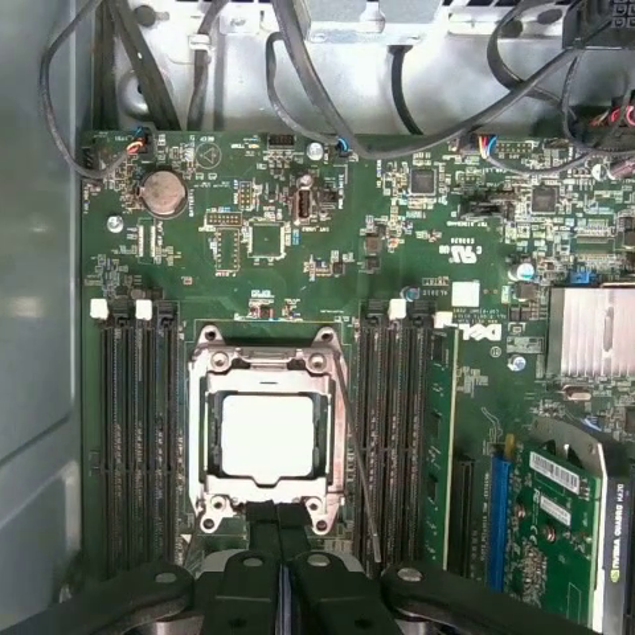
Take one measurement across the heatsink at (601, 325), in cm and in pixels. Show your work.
Actual size: about 4.2 cm
Edge pixels: (601, 287), (601, 376)
Size in pixels = 376 - 287 = 89 px
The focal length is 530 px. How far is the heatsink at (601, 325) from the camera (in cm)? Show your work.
Distance from the camera = focal length * actual size / size in pixels = 530 * 4.2 / 89 = 25.0 cm
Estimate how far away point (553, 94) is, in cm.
24.1
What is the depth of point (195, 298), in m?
0.257
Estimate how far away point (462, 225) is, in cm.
25.3
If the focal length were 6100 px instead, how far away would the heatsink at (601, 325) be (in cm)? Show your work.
Distance from the camera = focal length * actual size / size in pixels = 6100 * 4.2 / 89 = 287.9 cm
